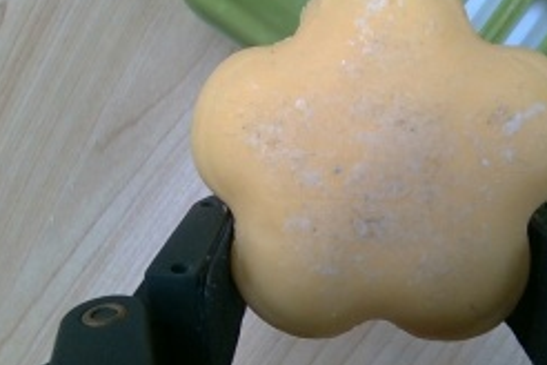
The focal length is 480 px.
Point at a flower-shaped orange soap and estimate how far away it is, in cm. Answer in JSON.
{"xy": [390, 130], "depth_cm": 6.3}
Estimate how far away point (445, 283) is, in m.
0.07
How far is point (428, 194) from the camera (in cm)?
6.5
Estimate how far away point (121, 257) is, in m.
0.18
